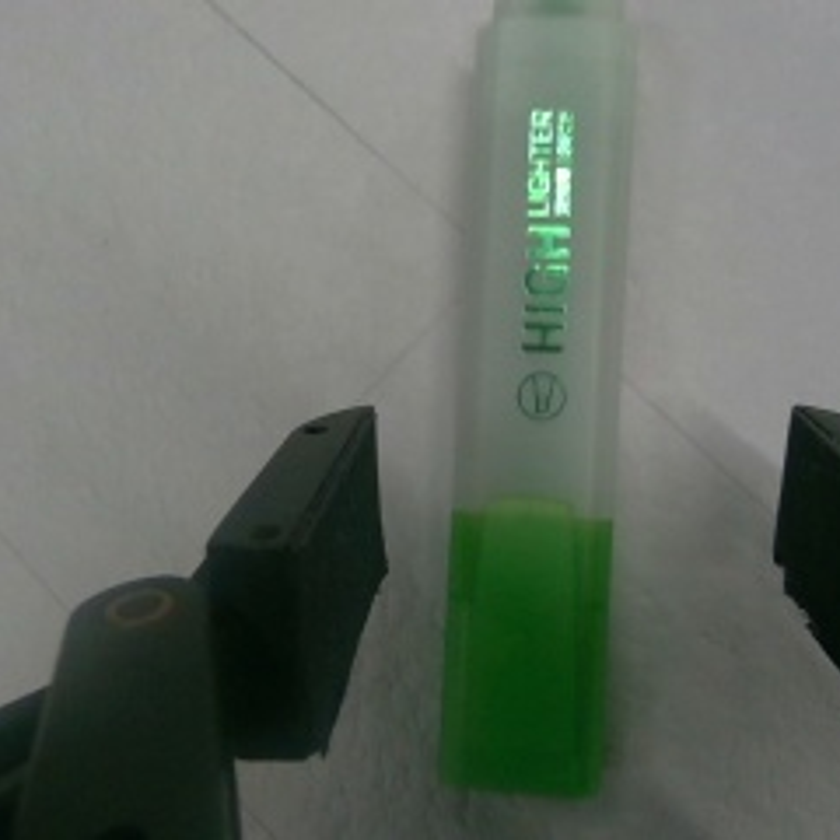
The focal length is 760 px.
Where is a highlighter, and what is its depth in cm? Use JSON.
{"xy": [544, 435], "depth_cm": 10.9}
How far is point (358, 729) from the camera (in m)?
0.122
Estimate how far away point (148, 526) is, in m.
0.128
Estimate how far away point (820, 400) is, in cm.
12.1
